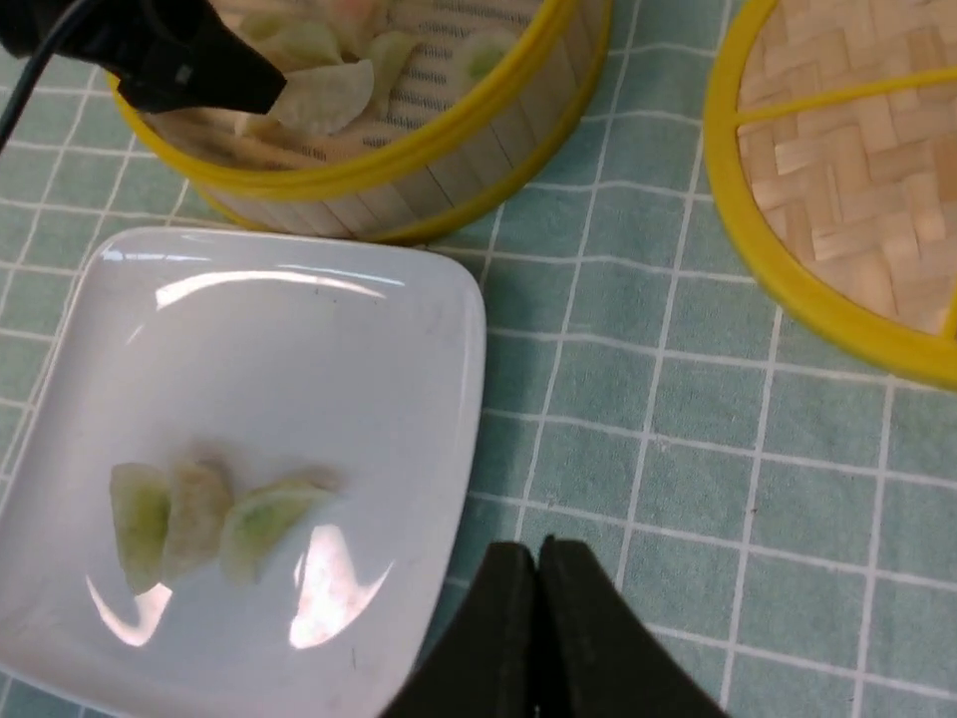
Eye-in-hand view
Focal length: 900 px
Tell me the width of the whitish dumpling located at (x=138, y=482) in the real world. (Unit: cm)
2.4 centimetres
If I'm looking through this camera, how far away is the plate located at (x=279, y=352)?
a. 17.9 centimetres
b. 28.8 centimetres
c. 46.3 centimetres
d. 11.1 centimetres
c
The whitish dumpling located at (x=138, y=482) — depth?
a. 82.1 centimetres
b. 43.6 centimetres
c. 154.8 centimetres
b
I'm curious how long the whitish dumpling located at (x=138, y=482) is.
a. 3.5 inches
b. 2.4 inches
b
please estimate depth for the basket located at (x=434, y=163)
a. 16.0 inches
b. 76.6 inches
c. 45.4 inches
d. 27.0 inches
a
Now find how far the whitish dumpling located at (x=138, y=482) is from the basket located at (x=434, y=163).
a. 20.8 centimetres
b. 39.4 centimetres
a
